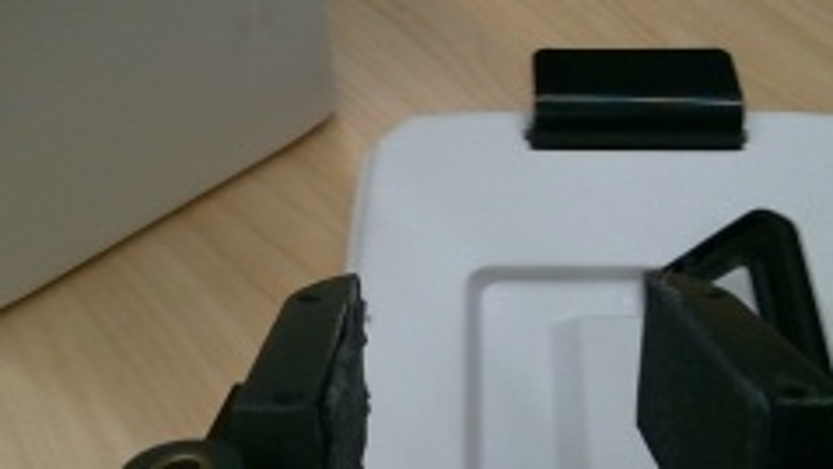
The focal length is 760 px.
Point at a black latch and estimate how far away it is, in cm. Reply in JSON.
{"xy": [649, 99], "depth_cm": 22.8}
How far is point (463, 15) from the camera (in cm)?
31.3
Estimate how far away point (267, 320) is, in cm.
24.6
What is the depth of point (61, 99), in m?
0.20
